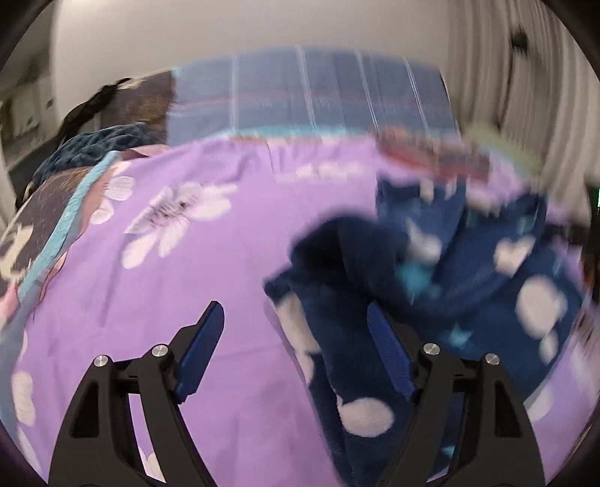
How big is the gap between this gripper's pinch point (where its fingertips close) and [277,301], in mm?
65

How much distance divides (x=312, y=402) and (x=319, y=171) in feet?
1.81

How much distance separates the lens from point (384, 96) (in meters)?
0.90

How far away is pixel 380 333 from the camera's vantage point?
96mm

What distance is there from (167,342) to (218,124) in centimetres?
81.0

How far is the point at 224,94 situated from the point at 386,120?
28.95 inches

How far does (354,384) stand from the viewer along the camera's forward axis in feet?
0.40

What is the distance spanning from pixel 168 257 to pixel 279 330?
0.18 m

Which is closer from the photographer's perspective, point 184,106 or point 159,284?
point 159,284

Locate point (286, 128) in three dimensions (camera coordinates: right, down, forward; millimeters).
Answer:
(-39, -441, 807)

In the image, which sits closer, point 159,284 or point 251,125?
point 159,284

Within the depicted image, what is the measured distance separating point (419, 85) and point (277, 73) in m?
0.77

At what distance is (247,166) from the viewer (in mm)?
587

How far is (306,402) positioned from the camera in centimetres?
14.2

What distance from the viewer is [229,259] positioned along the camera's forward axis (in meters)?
0.26

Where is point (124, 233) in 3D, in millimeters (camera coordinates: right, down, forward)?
(-301, -18, 320)

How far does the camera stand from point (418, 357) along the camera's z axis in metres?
0.07

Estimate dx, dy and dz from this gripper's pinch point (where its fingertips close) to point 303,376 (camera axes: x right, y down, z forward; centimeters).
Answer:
(0.5, 6.9, 2.8)

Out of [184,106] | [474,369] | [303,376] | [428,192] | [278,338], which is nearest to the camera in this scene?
[474,369]

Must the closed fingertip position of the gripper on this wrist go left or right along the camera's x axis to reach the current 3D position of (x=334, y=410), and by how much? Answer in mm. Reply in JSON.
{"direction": "right", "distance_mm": 25}

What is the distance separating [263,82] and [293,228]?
84.3cm

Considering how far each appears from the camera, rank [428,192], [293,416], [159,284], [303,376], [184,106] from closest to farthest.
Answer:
[293,416], [303,376], [159,284], [428,192], [184,106]

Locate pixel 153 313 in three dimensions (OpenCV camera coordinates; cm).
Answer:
(-15.8, 7.7, 21.0)

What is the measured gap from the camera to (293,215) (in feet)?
1.05

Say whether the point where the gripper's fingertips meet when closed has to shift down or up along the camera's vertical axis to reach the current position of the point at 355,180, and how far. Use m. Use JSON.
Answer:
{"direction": "up", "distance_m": 0.152}

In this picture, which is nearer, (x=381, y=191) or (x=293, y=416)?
(x=293, y=416)

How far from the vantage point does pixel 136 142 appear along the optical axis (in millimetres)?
710
